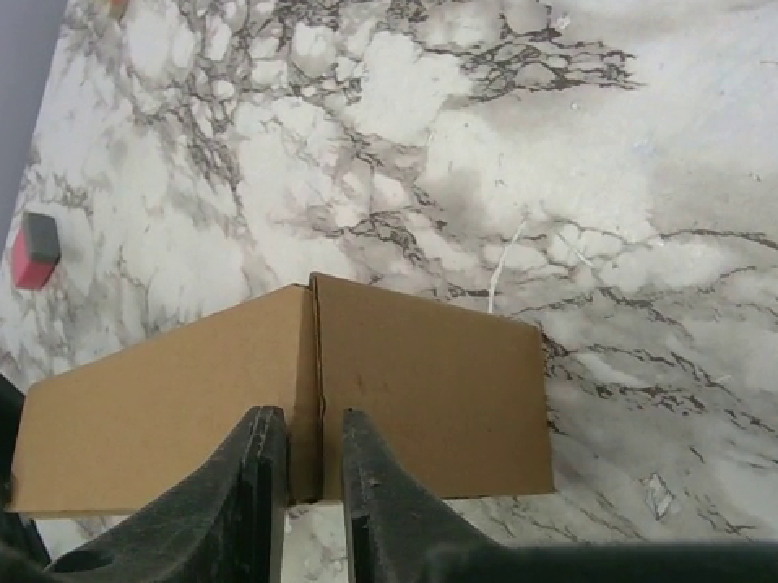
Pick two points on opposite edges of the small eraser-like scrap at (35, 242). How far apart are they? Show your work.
Physical span ~ 5.8 cm
Edges: (35, 213), (35, 288)
Span in the image = 288 - 213 = 75 px
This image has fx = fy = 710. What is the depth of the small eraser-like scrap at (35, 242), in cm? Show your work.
Distance = focal length * physical span / span in the image = 710 * 5.8 / 75 = 54.9 cm
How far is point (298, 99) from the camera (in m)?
0.328
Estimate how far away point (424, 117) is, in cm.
26.5
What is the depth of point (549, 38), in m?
0.227
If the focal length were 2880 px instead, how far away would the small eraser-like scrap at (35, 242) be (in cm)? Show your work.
Distance = focal length * physical span / span in the image = 2880 * 5.8 / 75 = 222.7 cm
